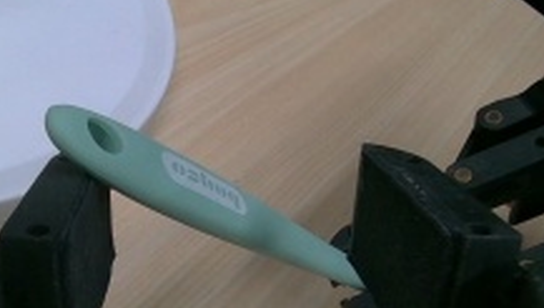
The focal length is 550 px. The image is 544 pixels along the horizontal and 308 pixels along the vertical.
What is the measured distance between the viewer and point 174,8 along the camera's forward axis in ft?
0.882

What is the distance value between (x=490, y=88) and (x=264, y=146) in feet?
0.588

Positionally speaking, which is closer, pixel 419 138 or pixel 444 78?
pixel 419 138

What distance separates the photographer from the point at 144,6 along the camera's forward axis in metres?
0.242

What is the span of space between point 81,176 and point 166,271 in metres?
0.099

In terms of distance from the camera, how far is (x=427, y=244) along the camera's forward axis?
86mm

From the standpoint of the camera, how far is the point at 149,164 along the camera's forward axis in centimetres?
9.6

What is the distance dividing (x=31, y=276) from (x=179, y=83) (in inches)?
6.87

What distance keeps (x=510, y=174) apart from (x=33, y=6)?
0.605ft

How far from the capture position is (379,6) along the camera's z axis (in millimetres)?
357

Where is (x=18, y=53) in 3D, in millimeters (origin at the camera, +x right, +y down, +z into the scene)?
(-95, -38, 196)

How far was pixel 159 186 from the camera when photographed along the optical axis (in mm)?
95

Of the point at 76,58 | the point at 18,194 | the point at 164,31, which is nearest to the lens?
the point at 18,194

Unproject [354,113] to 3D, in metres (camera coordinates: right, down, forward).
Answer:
(0.040, -0.019, 0.278)

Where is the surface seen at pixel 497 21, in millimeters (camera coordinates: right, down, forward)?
(158, -93, 416)

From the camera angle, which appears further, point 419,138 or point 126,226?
point 419,138

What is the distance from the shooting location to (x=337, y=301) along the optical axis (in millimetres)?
203

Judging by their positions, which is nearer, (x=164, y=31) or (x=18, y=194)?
(x=18, y=194)

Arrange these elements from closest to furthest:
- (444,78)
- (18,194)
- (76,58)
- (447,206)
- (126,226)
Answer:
(447,206) < (18,194) < (126,226) < (76,58) < (444,78)

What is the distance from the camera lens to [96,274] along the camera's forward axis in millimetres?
87

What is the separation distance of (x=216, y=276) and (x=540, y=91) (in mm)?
118

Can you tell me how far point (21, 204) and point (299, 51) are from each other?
0.747 feet

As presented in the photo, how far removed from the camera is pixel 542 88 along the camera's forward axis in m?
0.179
